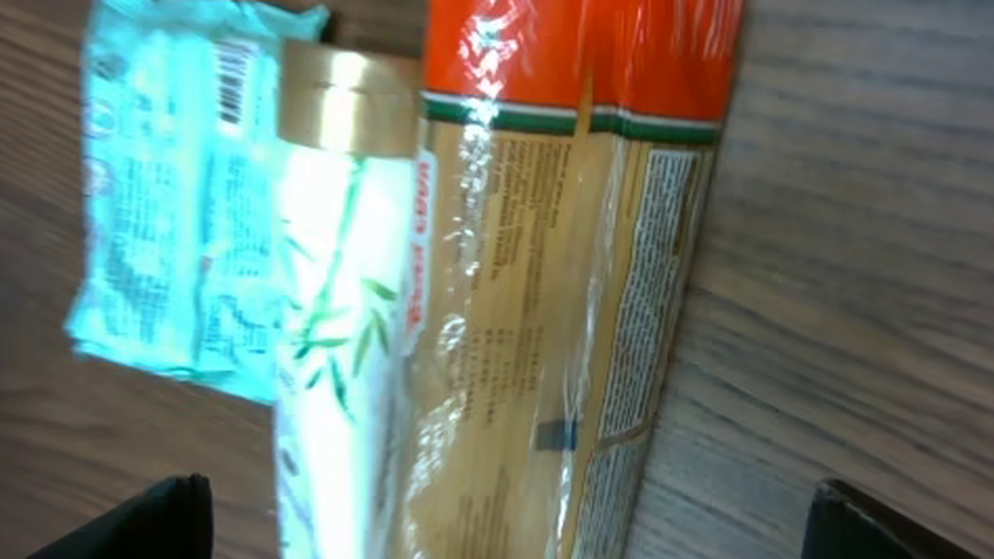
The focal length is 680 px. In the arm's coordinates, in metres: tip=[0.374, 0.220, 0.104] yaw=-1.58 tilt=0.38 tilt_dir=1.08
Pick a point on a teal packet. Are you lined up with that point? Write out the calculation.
Teal packet: at (178, 312)
Spot straight below the gripper: (612, 335)
Offset right in the picture ~ -0.145 m
Offset up in the picture ~ -0.014 m (measured in the arm's xy plane; from this camera angle, the point appears above the landing spot)
Picture right, in the arm's axes = (cos(yaw), sin(yaw)) = (cos(-1.58), sin(-1.58)) = (-0.009, -1.000)
Picture up, in the arm's axes = (-sin(yaw), cos(yaw)) = (1.000, -0.009)
Move = offset right * picture right + offset up * picture up = -0.145 * (-0.009, -1.000) + (-0.014) * (1.000, -0.009) = (-0.013, 0.145) m
Target = tip + move = (0.374, 0.220) + (-0.013, 0.145) = (0.361, 0.365) m
Distance to move = sqrt((-0.013)**2 + 0.145**2) = 0.146 m
Lined up (within 0.02 m)? 0.146 >= 0.02, so no
